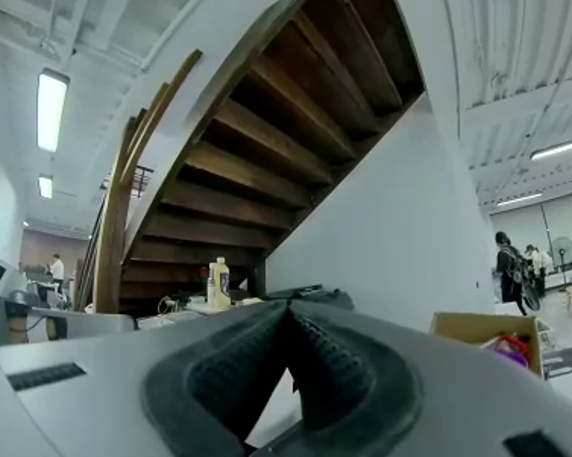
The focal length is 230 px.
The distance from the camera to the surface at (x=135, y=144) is 132.4 cm.
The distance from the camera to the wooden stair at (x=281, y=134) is 135.0 cm.
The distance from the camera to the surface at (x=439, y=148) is 148.8 cm.
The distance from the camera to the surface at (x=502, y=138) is 226.2 cm.
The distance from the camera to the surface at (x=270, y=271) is 226.3 cm.
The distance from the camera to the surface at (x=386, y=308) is 163.6 cm.
